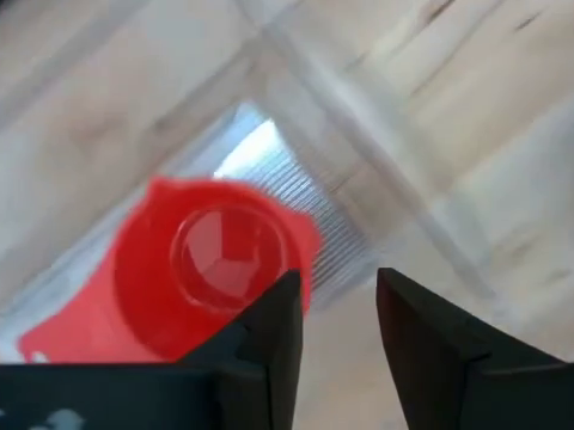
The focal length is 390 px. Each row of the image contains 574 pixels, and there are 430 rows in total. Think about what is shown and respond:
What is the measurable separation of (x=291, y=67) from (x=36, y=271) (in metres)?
0.186

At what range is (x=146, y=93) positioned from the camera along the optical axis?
0.217 metres

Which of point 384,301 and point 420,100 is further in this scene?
point 420,100

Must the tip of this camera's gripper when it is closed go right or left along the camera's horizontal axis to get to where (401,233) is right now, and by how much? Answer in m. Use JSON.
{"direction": "right", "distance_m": 0.050}

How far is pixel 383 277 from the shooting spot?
0.099 metres

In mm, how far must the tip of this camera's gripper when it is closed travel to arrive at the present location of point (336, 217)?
111

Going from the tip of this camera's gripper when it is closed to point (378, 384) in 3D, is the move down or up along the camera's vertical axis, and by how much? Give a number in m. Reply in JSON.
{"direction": "down", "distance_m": 0.079}

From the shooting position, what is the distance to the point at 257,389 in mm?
49

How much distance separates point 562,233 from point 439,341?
0.646 ft

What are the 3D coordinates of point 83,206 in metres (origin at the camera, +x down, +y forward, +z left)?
(-0.005, 0.223, 0.115)

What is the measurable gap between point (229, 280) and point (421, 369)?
0.144 m

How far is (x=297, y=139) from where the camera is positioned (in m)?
0.215

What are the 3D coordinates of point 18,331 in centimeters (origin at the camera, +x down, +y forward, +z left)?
(6.8, 23.0, 15.6)

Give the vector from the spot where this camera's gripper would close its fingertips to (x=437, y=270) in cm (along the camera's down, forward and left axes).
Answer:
(1.2, 10.8, -7.1)

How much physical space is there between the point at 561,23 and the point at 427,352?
224 millimetres

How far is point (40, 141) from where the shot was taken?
0.221 m

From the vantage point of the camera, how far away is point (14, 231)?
22.6 cm

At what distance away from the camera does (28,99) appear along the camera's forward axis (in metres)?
0.220

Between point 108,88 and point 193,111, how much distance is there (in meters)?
0.049

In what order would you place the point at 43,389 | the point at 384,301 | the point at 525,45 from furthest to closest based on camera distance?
the point at 525,45
the point at 384,301
the point at 43,389

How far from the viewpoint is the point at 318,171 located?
0.216m

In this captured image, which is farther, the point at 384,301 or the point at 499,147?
the point at 499,147

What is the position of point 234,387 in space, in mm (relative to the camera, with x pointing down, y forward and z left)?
(18, 39, 5)

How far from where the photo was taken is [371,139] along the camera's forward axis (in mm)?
214

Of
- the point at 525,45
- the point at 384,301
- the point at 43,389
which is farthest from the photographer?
the point at 525,45

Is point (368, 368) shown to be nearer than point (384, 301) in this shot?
No

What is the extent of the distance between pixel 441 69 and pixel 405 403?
185 mm
